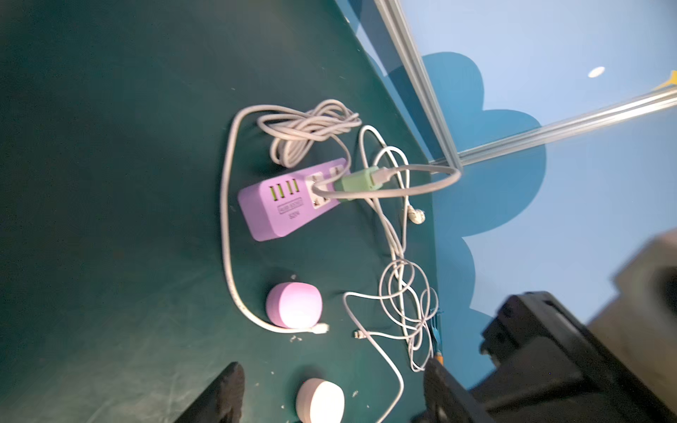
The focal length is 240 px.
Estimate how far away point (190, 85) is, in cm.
18.7
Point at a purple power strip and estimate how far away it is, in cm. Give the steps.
Location: (280, 204)
Edge pixels: (289, 173), (307, 222)
Span in the image = √((307 − 289)² + (222 − 173)²) = 52 px
Actual span ≈ 4.7 cm
Distance = focal length × actual span / span in the image = 240 × 4.7 / 52 = 21.7 cm
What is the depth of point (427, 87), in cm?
52.2
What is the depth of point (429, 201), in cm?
76.2
